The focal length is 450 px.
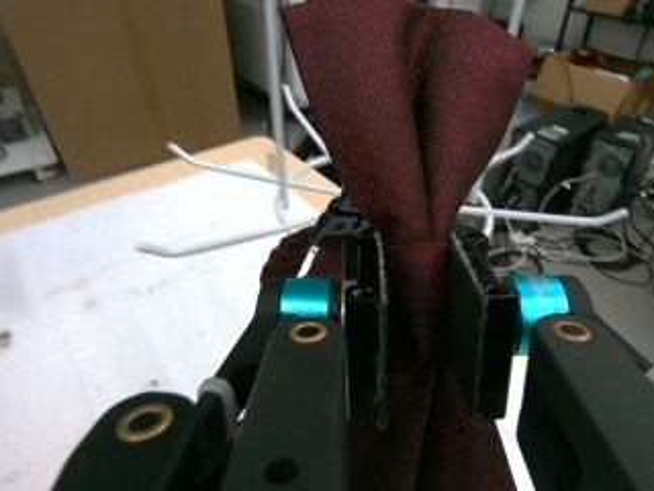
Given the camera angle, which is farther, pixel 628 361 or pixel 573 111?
pixel 573 111

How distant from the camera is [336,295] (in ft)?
0.265

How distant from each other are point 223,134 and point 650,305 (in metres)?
1.872

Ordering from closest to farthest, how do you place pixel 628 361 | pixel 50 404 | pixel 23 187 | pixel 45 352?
pixel 628 361, pixel 50 404, pixel 45 352, pixel 23 187

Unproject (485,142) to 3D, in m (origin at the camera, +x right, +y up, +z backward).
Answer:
(0.033, 0.021, -0.090)

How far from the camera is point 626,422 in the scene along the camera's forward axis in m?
0.048

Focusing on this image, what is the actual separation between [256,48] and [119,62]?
65.4 centimetres

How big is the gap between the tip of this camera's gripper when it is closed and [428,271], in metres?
0.024

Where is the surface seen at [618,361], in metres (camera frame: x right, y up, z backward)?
(0.041, -0.016, -0.058)

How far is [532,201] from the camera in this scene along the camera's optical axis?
5.336ft

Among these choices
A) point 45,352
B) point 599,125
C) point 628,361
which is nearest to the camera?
point 628,361

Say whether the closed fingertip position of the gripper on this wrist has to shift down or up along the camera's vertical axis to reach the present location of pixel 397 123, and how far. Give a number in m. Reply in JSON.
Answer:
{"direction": "up", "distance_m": 0.031}

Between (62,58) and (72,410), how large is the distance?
1.713m

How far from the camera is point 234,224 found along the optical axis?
1.806 ft

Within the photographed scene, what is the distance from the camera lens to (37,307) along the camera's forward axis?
0.448 meters

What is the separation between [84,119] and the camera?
1825mm

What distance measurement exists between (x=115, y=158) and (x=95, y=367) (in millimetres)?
1794

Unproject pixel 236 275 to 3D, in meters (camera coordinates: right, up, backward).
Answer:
(-0.094, -0.031, -0.476)

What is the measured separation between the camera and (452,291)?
0.086 meters

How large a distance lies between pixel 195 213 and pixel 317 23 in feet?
1.671

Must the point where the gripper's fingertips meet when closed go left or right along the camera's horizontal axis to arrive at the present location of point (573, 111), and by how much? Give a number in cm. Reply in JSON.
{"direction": "right", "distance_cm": 93.9}

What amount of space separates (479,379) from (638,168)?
1844 mm

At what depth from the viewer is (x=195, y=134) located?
207.3 cm

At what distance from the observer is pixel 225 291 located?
18.04 inches

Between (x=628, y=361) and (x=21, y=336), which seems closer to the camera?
(x=628, y=361)

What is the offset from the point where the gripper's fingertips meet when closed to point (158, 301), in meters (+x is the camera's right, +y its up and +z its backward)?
(-0.182, -0.049, -0.338)

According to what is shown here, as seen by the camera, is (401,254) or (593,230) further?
(593,230)
